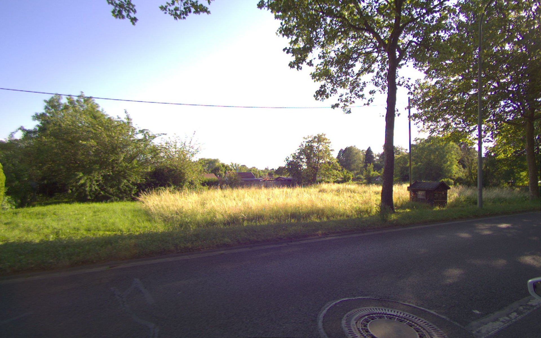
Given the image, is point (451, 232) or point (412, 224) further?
point (412, 224)

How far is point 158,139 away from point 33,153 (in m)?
11.7

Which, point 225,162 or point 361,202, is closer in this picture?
point 361,202

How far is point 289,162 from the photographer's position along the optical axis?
55.4 metres

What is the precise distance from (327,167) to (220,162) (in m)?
23.2

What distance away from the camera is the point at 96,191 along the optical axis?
91.8ft

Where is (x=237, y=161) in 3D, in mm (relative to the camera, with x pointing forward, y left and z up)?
(69917, 8734, 2254)

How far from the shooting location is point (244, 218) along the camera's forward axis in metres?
14.8

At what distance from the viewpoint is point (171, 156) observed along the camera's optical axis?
1280 inches

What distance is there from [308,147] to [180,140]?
97.1 ft

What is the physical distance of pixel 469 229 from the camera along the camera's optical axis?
762 cm

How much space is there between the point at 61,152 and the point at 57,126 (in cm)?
257

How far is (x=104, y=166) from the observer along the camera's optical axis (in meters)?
26.4

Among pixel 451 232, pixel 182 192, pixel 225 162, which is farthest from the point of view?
pixel 225 162

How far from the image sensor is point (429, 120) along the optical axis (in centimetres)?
2296

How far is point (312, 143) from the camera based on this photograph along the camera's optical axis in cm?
6274

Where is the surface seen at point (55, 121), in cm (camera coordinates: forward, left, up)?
(2866, 2239, 492)

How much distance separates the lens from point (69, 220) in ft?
43.7

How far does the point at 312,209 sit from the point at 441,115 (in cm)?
1057

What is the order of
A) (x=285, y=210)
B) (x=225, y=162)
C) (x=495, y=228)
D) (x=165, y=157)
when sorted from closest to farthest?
1. (x=495, y=228)
2. (x=285, y=210)
3. (x=165, y=157)
4. (x=225, y=162)

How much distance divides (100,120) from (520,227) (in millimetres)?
29462

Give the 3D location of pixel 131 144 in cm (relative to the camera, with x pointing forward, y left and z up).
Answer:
(2661, 1350, 246)

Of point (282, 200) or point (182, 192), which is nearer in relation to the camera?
point (282, 200)
